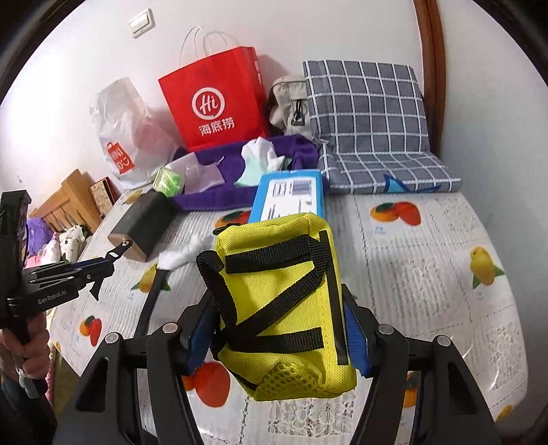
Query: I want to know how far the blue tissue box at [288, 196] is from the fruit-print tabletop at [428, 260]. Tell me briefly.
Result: It comes to 20.2 cm.
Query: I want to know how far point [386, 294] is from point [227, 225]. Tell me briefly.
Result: It comes to 25.3 cm.
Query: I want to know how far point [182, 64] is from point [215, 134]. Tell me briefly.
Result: It comes to 27.6 cm.
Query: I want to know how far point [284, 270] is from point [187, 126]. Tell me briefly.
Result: It comes to 51.7 cm.
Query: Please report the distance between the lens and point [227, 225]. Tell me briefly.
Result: It's roughly 33.3 cm from the lens.
